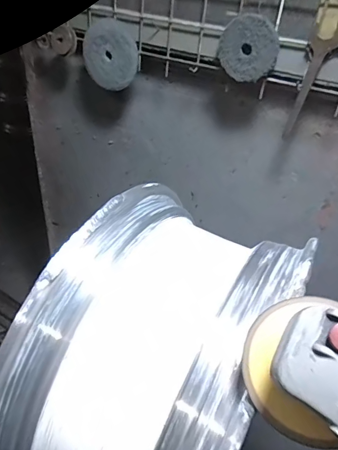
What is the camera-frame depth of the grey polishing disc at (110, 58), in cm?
68.6
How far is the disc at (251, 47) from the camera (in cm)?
56.1
